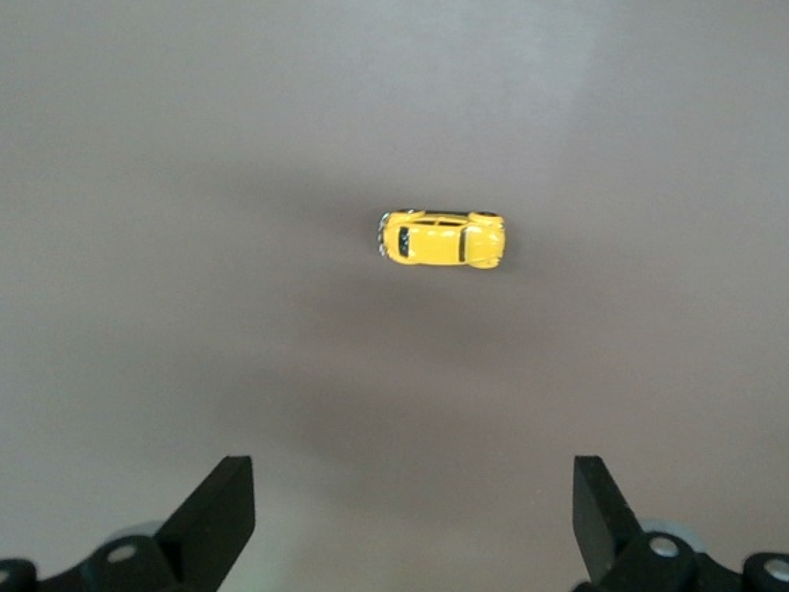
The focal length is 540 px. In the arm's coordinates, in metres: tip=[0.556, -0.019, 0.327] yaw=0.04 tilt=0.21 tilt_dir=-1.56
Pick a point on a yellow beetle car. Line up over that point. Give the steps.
Yellow beetle car: pixel (414, 235)
Where the gripper would land: (437, 229)
Offset right in the image ~ -0.019 m
Offset up in the image ~ -0.004 m
Image right, in the arm's axes = (cos(yaw), sin(yaw)) = (cos(0.04), sin(0.04)) = (0.999, 0.040)
Image up, in the arm's axes = (-sin(yaw), cos(yaw)) = (-0.040, 0.999)
Move = offset right * image right + offset up * image up = -0.019 * (0.999, 0.040) + (-0.004) * (-0.040, 0.999) = (-0.019, -0.005) m
Goal = tip + move = (0.556, -0.019) + (-0.019, -0.005) = (0.537, -0.024) m
Distance to move = sqrt((-0.019)**2 + (-0.005)**2) = 0.01965 m
Lined up before the move (within 0.02 m)? 0.01965 < 0.02, so yes
